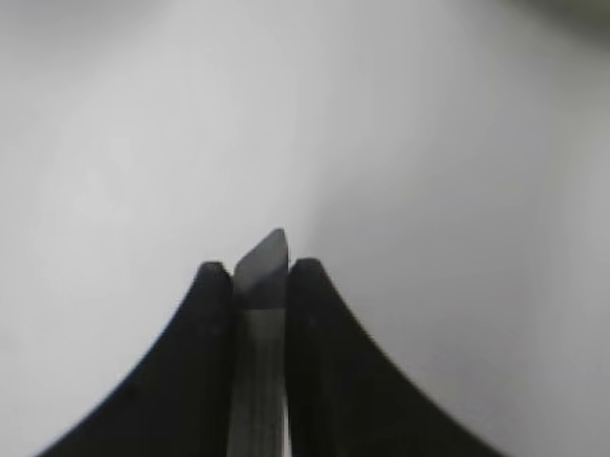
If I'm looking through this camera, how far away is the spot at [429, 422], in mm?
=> Close to 74 millimeters.
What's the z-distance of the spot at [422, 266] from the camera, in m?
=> Depth: 0.190 meters.
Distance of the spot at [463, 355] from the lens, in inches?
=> Depth: 7.7 inches.
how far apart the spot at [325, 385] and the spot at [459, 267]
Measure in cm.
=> roughly 11.7 centimeters
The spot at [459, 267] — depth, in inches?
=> Estimated at 7.5 inches.
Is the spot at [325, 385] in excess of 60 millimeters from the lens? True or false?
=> true
